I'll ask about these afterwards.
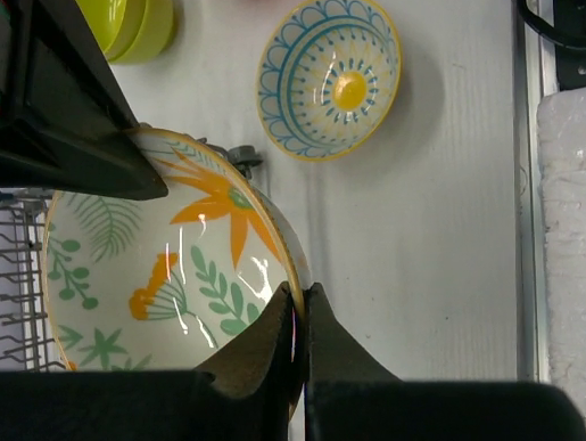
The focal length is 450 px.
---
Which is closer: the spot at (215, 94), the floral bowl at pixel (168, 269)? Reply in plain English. Of the spot at (215, 94) and the floral bowl at pixel (168, 269), the shallower in depth is the floral bowl at pixel (168, 269).
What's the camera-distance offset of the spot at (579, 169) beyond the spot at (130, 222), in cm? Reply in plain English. From the viewpoint, the spot at (579, 169) is farther than the spot at (130, 222) by approximately 7.9 centimetres.
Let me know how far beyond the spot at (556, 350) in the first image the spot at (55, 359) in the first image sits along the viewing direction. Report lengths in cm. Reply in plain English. Measured from the camera, the spot at (55, 359) in the first image sits behind the spot at (556, 350) in the first image by 33.7 centimetres.
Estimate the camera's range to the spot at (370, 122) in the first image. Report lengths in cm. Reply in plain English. The camera depth at the spot at (370, 122) in the first image is 33.9 centimetres.
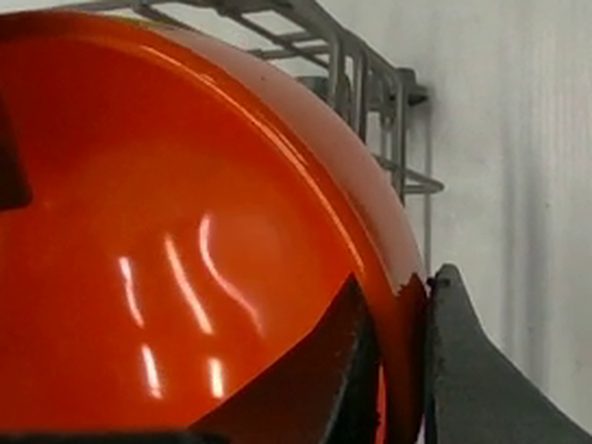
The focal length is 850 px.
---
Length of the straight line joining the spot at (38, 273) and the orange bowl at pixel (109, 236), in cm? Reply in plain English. distance from the spot at (38, 273) to the orange bowl at pixel (109, 236) is roughly 1.5 centimetres
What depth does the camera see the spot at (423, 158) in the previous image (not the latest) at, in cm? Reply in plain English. The distance between the lens and the spot at (423, 158) in the previous image (not the latest) is 33.1 centimetres.
